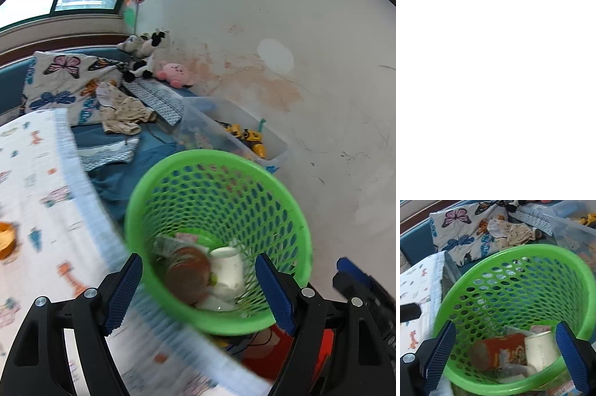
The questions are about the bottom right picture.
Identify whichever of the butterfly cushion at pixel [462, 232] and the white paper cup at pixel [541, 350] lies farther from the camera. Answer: the butterfly cushion
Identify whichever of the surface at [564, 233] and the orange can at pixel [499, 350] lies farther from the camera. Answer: the surface at [564, 233]
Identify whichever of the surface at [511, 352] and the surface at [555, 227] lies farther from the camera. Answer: the surface at [555, 227]
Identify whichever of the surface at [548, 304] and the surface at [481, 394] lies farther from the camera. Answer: the surface at [548, 304]
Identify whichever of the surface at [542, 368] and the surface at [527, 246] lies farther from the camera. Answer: the surface at [527, 246]
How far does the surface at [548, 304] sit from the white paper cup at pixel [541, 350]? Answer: ~14.6 cm
